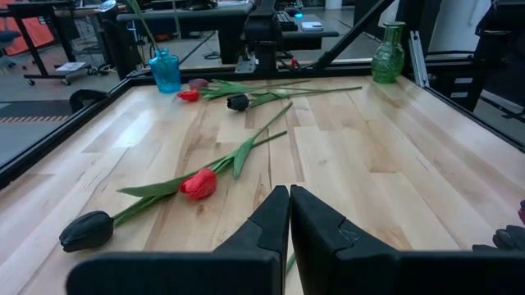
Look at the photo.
> To make 'the green leaf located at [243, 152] is ___ the camera than the black tulip located at [88, 232]' true, which would you put in the blank, closer to or farther from?
(a) farther from
(b) closer to
(a) farther from
> I want to add a text label beside the red tulip located at [199, 184] on its side away from the gripper. Should it go to the right or left of the red tulip located at [199, 184]?
(a) right
(b) left
(b) left
> If paint floods the photo upward from the bottom, does the green leaf stay clear of it longer than the black tulip located at [88, 232]?
(a) no
(b) yes
(b) yes
> In 'the green leaf is ___ the camera than the black tulip located at [88, 232]', which phrase, closer to or farther from, would make the sentence wrong?
(a) farther from
(b) closer to
(b) closer to
> Picture this frame reflected across its vertical center line. On which side of the green leaf, right or left, does the black tulip located at [88, 232] land?
(a) left
(b) right
(b) right
> Swiping on a touchscreen showing this image from the green leaf straight over to the black tulip located at [88, 232], would the swipe go right or left?
(a) left
(b) right
(a) left
